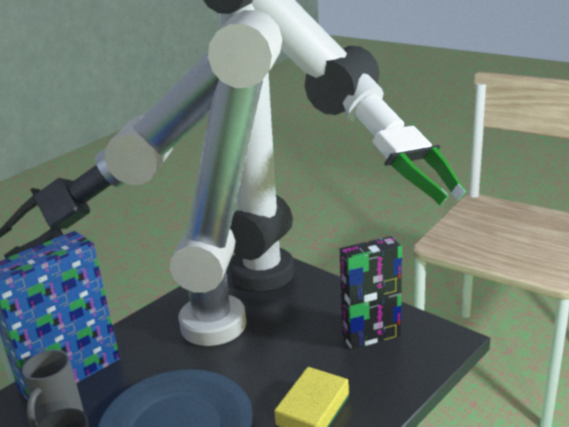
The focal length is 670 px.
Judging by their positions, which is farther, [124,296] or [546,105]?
[124,296]

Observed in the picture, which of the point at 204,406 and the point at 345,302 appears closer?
the point at 204,406

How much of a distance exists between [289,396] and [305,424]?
5.8 cm

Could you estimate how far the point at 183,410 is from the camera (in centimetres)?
102.3

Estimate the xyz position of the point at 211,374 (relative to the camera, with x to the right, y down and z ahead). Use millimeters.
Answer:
(-118, 261, 1076)

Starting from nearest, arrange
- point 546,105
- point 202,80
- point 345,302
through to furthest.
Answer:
point 202,80 < point 345,302 < point 546,105

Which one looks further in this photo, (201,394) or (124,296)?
(124,296)

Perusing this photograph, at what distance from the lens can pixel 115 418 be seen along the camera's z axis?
1.006 metres

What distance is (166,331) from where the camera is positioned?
1.212 metres

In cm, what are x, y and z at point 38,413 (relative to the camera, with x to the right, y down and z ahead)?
(-36.8, 29.8, 98.9)

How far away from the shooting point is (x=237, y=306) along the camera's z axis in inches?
47.57

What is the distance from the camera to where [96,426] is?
1.009m

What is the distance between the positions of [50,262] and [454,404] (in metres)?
1.360

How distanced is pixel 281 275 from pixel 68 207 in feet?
1.387

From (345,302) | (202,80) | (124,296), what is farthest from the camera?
(124,296)

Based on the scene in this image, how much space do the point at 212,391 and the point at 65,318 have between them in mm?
260

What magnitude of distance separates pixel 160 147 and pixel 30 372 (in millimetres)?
403

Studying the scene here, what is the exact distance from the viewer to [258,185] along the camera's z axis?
4.033 feet

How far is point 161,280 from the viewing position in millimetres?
2656

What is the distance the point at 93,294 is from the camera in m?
1.073

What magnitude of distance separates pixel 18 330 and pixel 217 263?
32.1 cm

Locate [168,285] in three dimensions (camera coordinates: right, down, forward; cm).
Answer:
(-45.6, 28.3, 262.5)

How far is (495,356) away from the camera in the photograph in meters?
2.127
